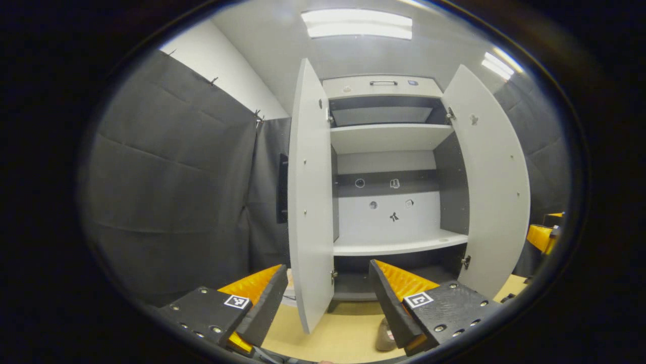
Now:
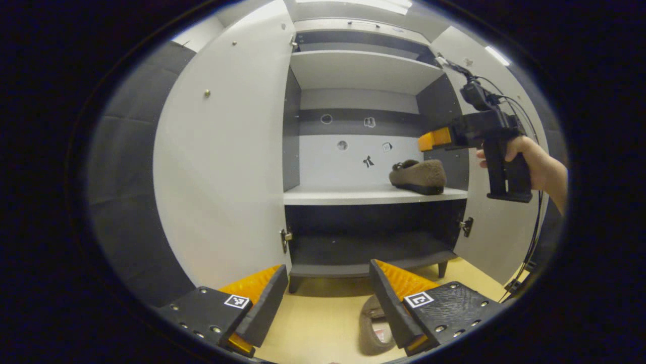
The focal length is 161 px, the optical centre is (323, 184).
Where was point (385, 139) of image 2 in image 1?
[407, 196]
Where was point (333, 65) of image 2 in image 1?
[363, 139]
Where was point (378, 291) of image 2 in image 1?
on the gripper
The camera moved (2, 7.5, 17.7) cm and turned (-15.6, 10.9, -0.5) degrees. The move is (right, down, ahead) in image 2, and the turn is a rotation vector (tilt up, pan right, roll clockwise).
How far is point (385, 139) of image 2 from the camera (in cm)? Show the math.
In image 1: (407, 196)
Lens distortion: too large to triangulate
Depth: about 63.8 cm
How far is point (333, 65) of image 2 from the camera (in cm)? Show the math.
In image 1: (363, 139)
Lens distortion: too large to triangulate
Depth: about 41.2 cm
